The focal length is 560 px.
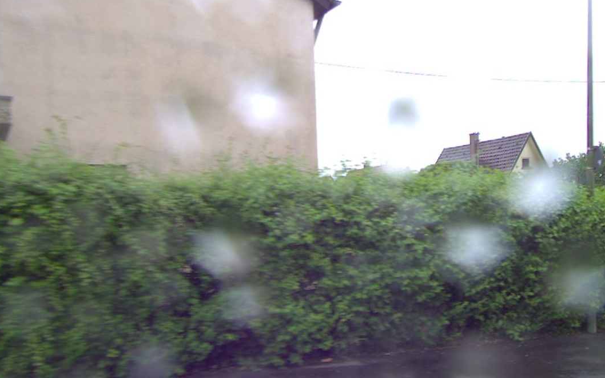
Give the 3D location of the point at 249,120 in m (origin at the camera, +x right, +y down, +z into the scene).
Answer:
(-1.01, -1.22, 10.87)

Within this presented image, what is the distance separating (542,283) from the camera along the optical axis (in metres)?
8.41

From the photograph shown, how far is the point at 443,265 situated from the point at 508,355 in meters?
2.15

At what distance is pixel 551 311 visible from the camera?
27.7 ft

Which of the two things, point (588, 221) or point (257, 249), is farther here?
point (588, 221)

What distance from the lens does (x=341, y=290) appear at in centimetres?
646

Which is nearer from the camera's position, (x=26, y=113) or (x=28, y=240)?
(x=28, y=240)

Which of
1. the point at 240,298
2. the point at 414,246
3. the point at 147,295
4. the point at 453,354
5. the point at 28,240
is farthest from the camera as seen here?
the point at 453,354

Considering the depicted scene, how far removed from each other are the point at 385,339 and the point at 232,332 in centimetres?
226

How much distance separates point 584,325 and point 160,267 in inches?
277

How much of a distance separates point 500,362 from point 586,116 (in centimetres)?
406

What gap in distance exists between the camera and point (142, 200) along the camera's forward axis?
5381mm

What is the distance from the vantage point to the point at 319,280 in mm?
6284

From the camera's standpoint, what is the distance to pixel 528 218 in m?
8.09

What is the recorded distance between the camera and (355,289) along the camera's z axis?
6.49m

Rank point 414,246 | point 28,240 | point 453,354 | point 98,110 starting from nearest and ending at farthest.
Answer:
point 28,240 < point 414,246 < point 453,354 < point 98,110

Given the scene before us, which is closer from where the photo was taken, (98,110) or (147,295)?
(147,295)

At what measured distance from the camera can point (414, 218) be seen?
7.10 m

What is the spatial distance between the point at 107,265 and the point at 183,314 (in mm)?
912

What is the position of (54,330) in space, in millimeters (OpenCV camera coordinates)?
(-2215, 1216, 4948)

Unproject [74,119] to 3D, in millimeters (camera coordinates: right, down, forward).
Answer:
(-3659, -1057, 9230)

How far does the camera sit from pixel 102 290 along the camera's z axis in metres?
5.11

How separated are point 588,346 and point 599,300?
2.51 feet
